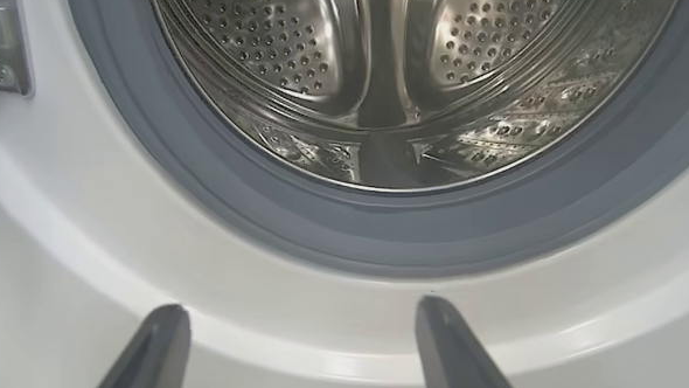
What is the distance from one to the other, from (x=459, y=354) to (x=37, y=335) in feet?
1.07

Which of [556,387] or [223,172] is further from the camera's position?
[556,387]

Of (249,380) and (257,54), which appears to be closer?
(249,380)

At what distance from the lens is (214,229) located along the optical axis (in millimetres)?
318

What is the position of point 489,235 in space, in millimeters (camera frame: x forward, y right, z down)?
(337, 82, 24)

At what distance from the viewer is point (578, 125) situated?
35.6 cm

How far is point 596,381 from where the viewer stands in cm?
38.5

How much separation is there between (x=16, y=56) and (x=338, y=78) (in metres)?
0.40

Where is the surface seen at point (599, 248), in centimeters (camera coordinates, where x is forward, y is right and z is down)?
(34.5, 14.8, 3.2)

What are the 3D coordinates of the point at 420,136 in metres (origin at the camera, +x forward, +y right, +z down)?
(0.642, 0.081, -0.063)

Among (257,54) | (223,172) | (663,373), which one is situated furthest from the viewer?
(257,54)

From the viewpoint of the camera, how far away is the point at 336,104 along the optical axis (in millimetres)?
631

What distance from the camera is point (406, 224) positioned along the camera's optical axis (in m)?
0.35

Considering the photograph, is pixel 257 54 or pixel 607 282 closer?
pixel 607 282

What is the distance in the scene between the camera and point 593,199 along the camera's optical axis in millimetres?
326

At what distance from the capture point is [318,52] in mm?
600

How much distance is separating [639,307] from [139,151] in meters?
0.30

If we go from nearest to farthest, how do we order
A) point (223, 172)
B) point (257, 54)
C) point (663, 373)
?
point (223, 172)
point (663, 373)
point (257, 54)

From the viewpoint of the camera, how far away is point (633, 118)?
1.057 feet

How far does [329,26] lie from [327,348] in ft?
1.13

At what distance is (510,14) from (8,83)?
1.575 ft

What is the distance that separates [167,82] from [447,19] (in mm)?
388

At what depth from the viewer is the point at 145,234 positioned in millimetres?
316
